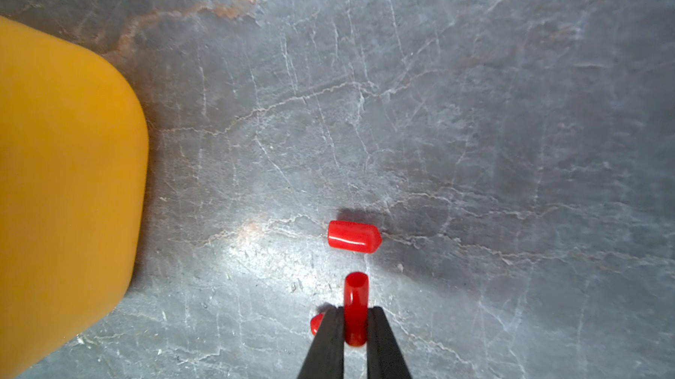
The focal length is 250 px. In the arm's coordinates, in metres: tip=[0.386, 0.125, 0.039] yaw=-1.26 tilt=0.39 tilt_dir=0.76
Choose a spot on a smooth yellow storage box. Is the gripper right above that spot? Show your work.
Smooth yellow storage box: at (73, 129)
Where the gripper would land: (356, 327)
Error right in the image ≈ -0.106 m
Error up in the image ≈ 0.068 m
Image right, in the arm's axes = (cos(yaw), sin(yaw)) = (cos(-1.26), sin(-1.26)) = (0.306, -0.952)
Image up, in the arm's axes = (-sin(yaw), cos(yaw)) = (0.952, 0.306)
Move = error right × image right + error up × image up = -0.106 × (0.306, -0.952) + 0.068 × (0.952, 0.306) = (0.032, 0.122) m
New position = tip + move = (0.386, 0.125) + (0.032, 0.122) = (0.418, 0.247) m
Distance to move = √(0.032² + 0.122²) = 0.126 m
Lined up (within 0.02 m)? 0.126 ≥ 0.02, so no
